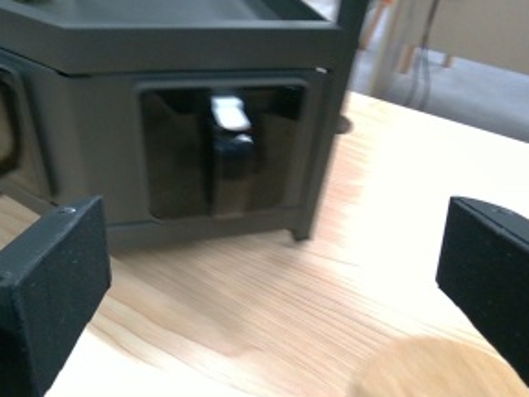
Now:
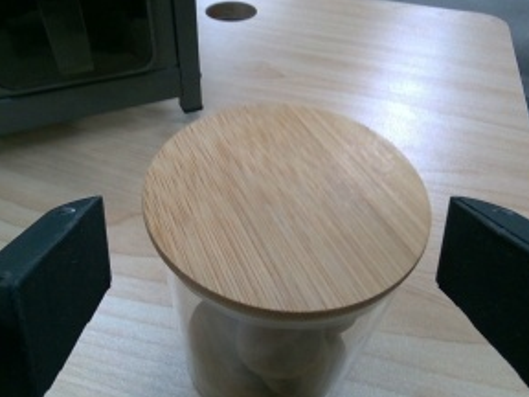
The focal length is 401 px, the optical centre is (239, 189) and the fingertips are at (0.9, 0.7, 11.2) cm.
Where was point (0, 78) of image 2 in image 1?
[158, 209]
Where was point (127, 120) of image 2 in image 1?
[243, 239]
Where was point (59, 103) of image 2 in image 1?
[196, 231]
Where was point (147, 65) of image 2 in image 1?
[277, 205]
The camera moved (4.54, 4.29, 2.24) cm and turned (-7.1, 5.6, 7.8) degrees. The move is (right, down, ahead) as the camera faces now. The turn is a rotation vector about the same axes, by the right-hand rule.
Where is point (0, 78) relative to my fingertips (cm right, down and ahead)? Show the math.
In image 1: (158, 209)
Lens distortion: small
Corrected for the turn = (158, 209) rotated by (7.1, -5.6, -7.8) degrees = (117, 173)
Shift in x = 117 − 0 = 117 px
Pixels from centre = 117 − 239 = -122 px
Depth = (focal length × move right − pixels from centre × move ahead) / shift = (401 × 4.54 − (-122) × 2.24) / 117 = (1820.54 − (-273.28)) / 117 = 2093.82 / 117 = 17.9 cm
Right of the camera = (x − centre x) × depth / focal length = (0 − 239) × 17.9 / 401 = -10.7 cm
Down from the camera = (y − centre y) × depth / focal length = (78 − 189) × 17.9 / 401 = -5.0 cm
From the fingertips = (right, down, depth) − fingertips = (-10.7, -5.0, 17.9) − (0.9, 0.7, 11.2) = (-11.6, -5.7, 6.7) cm
Between the fingers? no
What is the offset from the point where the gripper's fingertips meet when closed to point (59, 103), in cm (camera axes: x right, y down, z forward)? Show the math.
In image 1: (196, 231)
Lens distortion: small
Corrected for the turn = (196, 231) rotated by (7.1, -5.6, -7.8) degrees = (159, 190)
Shift in x = 159 − 59 = 100 px
Pixels from centre = 159 − 239 = -80 px
Depth = (focal length × move right − pixels from centre × move ahead) / shift = (401 × 4.54 − (-80) × 2.24) / 100 = (1820.54 − (-179.2)) / 100 = 1999.74 / 100 = 20.0 cm
Right of the camera = (x − centre x) × depth / focal length = (59 − 239) × 20.0 / 401 = -9.0 cm
Down from the camera = (y − centre y) × depth / focal length = (103 − 189) × 20.0 / 401 = -4.3 cm
From the fingertips = (right, down, depth) − fingertips = (-9.0, -4.3, 20.0) − (0.9, 0.7, 11.2) = (-9.9, -5.0, 8.8) cm
Between the fingers? no
